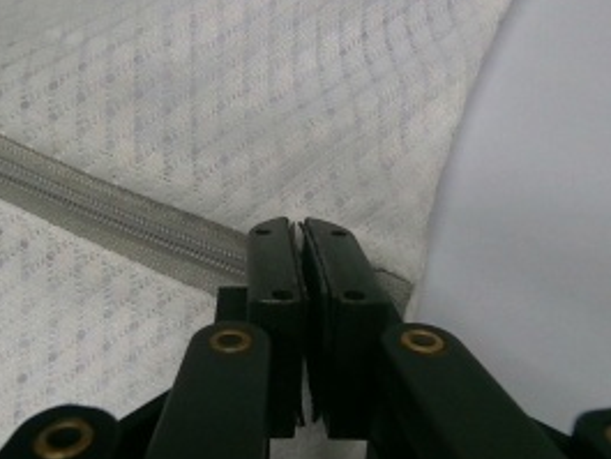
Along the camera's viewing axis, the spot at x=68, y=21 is 14.8 cm out.
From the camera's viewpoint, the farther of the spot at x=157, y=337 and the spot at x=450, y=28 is the spot at x=450, y=28.
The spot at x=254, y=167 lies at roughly 11.9 cm from the camera.
